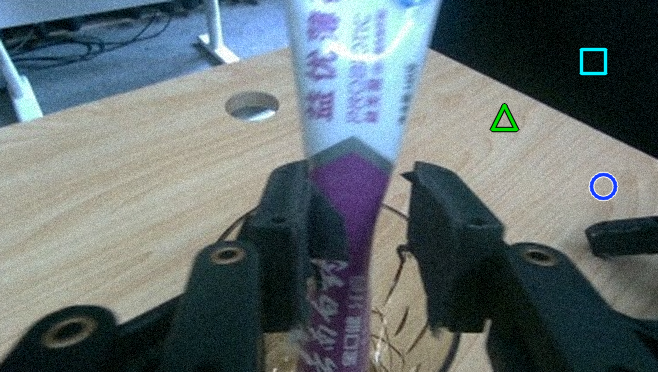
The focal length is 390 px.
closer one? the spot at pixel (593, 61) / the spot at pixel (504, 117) the spot at pixel (504, 117)
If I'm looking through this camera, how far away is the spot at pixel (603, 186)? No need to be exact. Roughly 0.31 m.
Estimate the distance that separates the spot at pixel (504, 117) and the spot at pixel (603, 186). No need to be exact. It comes to 0.11 m.
